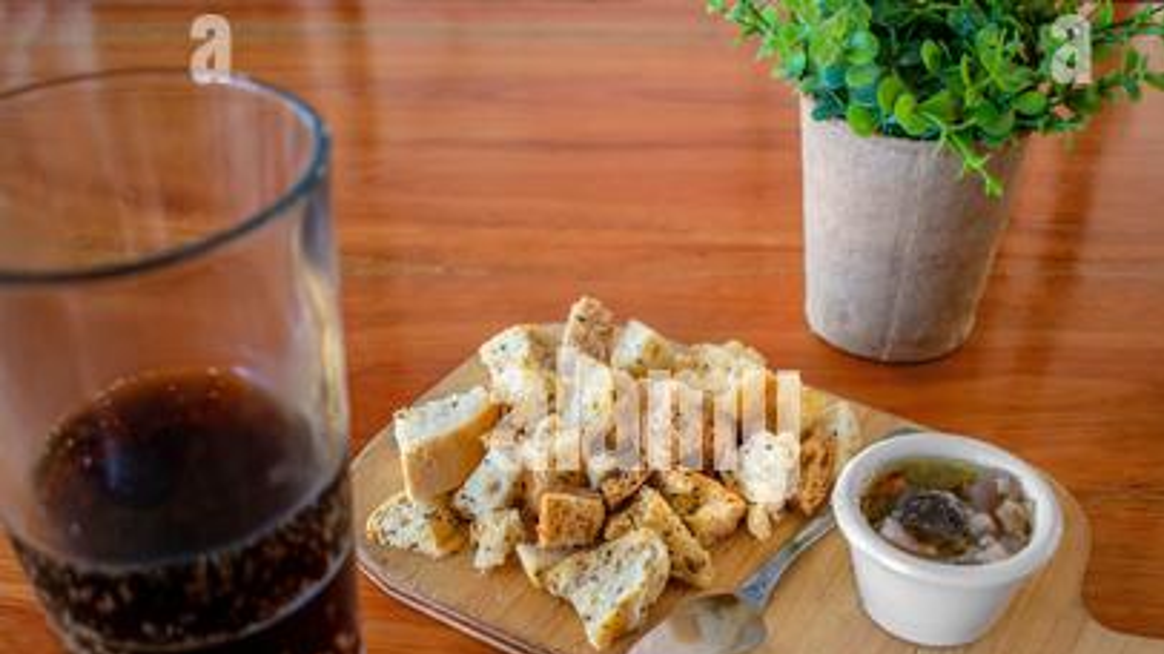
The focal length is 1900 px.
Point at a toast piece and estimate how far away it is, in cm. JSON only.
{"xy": [612, 583], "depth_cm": 53.4}
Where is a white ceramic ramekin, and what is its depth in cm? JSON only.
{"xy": [927, 580], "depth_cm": 50.6}
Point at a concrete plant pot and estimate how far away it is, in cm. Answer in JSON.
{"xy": [895, 242], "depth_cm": 61.7}
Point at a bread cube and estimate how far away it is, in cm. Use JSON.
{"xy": [442, 440], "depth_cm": 55.4}
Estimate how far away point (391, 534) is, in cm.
55.5
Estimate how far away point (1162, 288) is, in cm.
68.6
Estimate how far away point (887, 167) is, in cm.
59.9
